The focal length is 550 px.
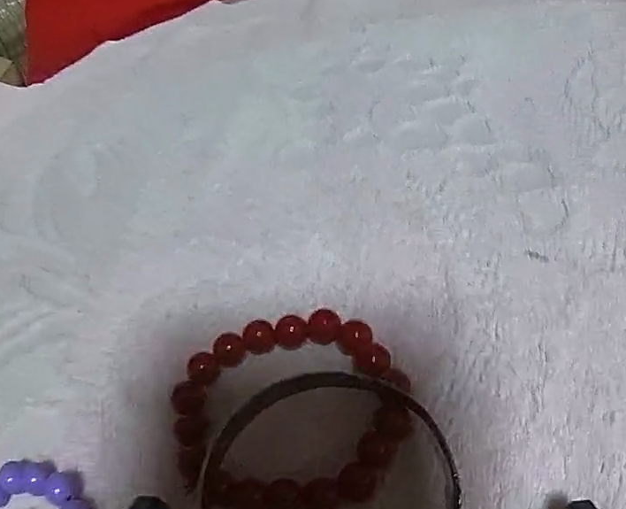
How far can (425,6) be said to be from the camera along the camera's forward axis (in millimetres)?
315

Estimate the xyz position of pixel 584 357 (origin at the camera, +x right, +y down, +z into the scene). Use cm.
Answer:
(7.1, 2.5, 12.7)

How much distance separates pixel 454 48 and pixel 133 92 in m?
0.20

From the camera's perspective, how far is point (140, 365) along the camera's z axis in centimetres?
16.2

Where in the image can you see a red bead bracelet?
(287, 411)

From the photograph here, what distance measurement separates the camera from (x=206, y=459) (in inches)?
5.29

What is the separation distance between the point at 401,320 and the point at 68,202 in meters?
0.19

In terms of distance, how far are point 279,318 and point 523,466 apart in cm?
8.3

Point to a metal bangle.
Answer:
(333, 499)

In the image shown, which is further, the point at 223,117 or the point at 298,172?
the point at 223,117

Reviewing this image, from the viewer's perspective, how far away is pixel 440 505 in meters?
0.11

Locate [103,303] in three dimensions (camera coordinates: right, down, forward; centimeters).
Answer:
(-7.7, 1.5, 18.8)

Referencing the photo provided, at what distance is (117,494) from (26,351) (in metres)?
0.08

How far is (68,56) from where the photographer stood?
0.59 m

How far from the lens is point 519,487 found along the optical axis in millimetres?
110

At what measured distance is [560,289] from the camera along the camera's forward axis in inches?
5.65

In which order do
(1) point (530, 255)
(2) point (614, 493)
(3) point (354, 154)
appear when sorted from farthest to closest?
(3) point (354, 154) > (1) point (530, 255) > (2) point (614, 493)

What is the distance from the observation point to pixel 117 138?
0.29 metres

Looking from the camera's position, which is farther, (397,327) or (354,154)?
(354,154)
